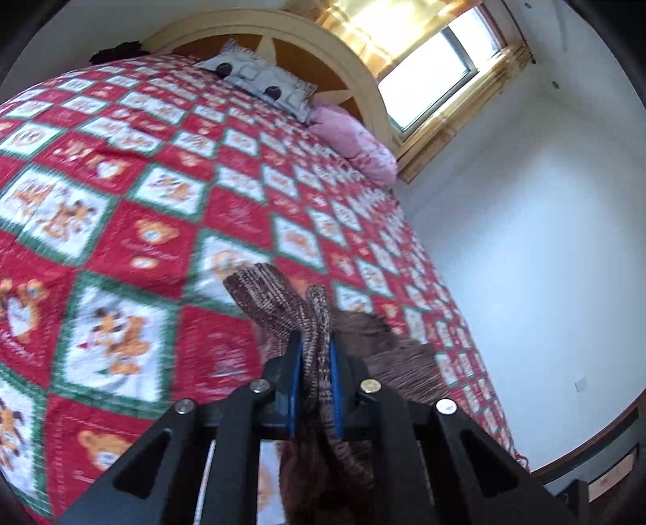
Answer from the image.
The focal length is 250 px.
How far back from the lens is the point at (x=341, y=464)? Report lengths in inches. Round it. Leave out the unit.
3
camera to the point at (x=161, y=188) distance pls
Report lengths in inches. Round it. Leave out the unit.
9
Quick check: how far is the point at (x=525, y=245) from the point at (x=209, y=434)? Report lengths in inches. Round it. Leave out the unit.
77
Work out whether the point at (x=274, y=82) or the point at (x=467, y=265) is the more distant one.
point at (x=467, y=265)
What distance is the point at (x=301, y=353) from the camera at? Report lengths in inches. Round it. Leave out the unit.
4
For this image, determine the depth of the point at (x=525, y=245). Report lengths in inches. Round it. Leave out the unit.
49
Quick check: how far is the point at (x=341, y=464) from the point at (x=274, y=82)? Report lengths in inches. Round it. Leave out the unit.
50
